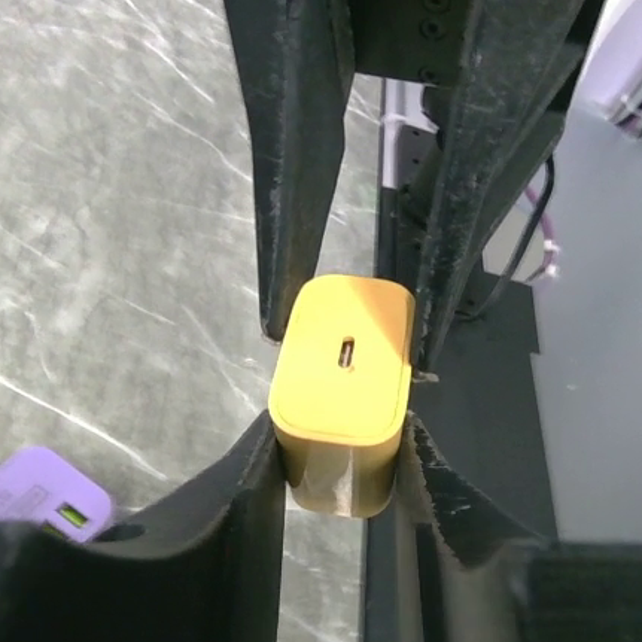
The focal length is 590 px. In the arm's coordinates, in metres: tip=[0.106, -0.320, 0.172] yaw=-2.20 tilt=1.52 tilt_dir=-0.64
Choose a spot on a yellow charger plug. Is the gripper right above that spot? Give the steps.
Yellow charger plug: pixel (344, 370)
Spot straight below the gripper: (347, 427)
Error right in the image ~ -0.009 m
Error up in the image ~ -0.006 m, ignoring height (the point only appears above the landing spot because of the viewpoint)
Image right, in the arm's axes = (cos(yaw), sin(yaw)) = (cos(-2.20), sin(-2.20)) = (-0.589, -0.808)
Image up, in the arm's axes = (-sin(yaw), cos(yaw)) = (0.808, -0.589)
Move = error right * image right + error up * image up = -0.009 * (-0.589, -0.808) + (-0.006) * (0.808, -0.589) = (0.000, 0.011) m
New position = tip + move = (0.106, -0.320) + (0.000, 0.011) = (0.106, -0.309) m
Distance to move = sqrt(0.000**2 + 0.011**2) = 0.011 m
Lined up (within 0.02 m)? 0.011 < 0.02, so yes
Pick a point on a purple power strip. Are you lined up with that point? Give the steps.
Purple power strip: pixel (36, 487)
Spot straight below the gripper: (347, 427)
Error right in the image ~ -0.097 m
Error up in the image ~ 0.022 m, ignoring height (the point only appears below the landing spot because of the viewpoint)
Image right, in the arm's axes = (cos(yaw), sin(yaw)) = (cos(-2.20), sin(-2.20)) = (-0.589, -0.808)
Image up, in the arm's axes = (-sin(yaw), cos(yaw)) = (0.808, -0.589)
Move = error right * image right + error up * image up = -0.097 * (-0.589, -0.808) + 0.022 * (0.808, -0.589) = (0.075, 0.065) m
New position = tip + move = (0.106, -0.320) + (0.075, 0.065) = (0.181, -0.255) m
Distance to move = sqrt(0.075**2 + 0.065**2) = 0.099 m
Lined up (within 0.02 m)? 0.099 >= 0.02, so no
